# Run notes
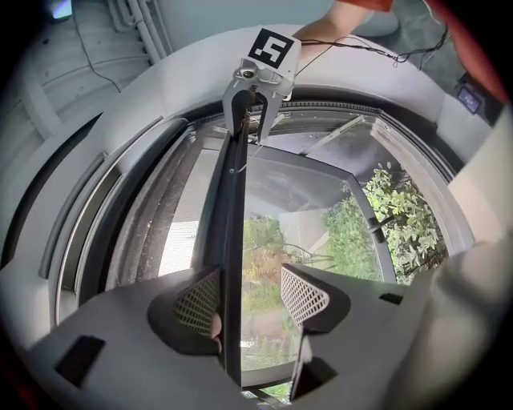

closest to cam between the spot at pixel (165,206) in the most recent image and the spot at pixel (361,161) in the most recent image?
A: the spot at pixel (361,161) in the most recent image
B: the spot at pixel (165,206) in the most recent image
B
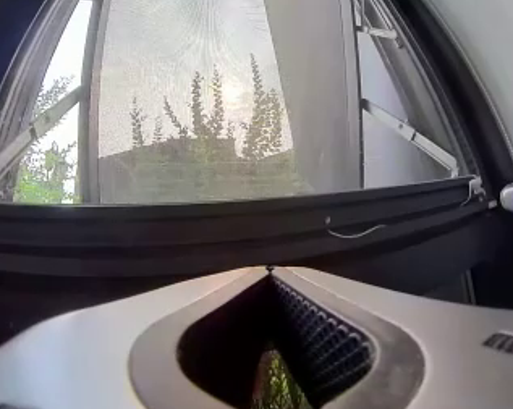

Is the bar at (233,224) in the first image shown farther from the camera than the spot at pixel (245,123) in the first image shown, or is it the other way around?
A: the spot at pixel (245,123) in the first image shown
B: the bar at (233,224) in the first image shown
A
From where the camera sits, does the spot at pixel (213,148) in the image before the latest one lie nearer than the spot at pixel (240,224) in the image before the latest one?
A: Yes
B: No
B
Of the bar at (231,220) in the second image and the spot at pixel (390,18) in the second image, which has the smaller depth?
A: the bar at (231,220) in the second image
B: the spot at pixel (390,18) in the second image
A
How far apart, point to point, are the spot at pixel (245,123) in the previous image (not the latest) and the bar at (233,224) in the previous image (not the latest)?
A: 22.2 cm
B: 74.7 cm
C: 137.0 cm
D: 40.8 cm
A
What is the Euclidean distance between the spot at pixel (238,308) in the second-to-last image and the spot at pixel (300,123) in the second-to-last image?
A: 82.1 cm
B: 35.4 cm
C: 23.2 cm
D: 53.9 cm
D
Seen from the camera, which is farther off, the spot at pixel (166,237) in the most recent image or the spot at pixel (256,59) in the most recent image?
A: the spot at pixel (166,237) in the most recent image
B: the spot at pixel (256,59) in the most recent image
B
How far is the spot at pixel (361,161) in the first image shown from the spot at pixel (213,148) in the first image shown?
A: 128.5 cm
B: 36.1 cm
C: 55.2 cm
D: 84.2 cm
D
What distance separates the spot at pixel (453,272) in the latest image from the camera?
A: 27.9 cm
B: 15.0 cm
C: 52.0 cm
A
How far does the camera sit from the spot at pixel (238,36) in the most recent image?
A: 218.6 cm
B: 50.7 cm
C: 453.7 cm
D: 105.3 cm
B
